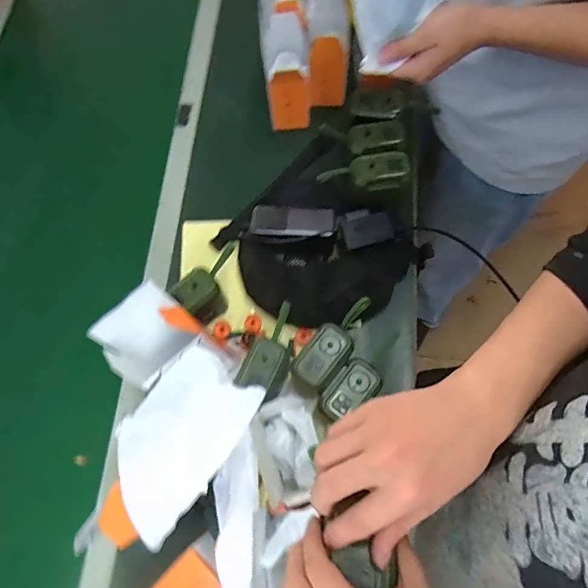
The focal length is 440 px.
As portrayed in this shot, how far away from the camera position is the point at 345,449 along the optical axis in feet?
0.928

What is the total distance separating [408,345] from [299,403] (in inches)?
8.08

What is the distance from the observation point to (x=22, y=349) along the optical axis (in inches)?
32.76

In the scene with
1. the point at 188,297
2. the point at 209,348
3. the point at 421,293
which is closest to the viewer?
the point at 209,348

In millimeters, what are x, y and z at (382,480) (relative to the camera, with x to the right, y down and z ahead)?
(54, 115, 269)

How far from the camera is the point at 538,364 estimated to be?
0.311m

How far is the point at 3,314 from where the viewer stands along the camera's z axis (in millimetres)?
827

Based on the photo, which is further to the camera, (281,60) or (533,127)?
(281,60)

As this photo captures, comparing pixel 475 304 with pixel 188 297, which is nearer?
pixel 188 297

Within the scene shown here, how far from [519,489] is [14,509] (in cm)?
86.7

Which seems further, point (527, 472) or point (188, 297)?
point (188, 297)

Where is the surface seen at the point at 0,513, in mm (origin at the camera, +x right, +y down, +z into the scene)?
(-516, 387, 773)

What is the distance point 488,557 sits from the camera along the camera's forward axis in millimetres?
279

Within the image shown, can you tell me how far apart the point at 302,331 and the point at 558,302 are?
389 mm

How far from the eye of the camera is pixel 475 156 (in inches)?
26.94

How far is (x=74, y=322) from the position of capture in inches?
35.13

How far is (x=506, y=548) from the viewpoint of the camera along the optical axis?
267 mm

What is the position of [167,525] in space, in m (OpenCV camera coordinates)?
(-0.132, 0.243, 0.460)

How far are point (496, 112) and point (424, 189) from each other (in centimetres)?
18.8

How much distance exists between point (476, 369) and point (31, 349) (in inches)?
32.54

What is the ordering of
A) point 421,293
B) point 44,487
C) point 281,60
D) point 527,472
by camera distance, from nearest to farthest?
1. point 527,472
2. point 281,60
3. point 44,487
4. point 421,293

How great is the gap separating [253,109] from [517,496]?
730mm

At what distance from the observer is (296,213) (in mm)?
677
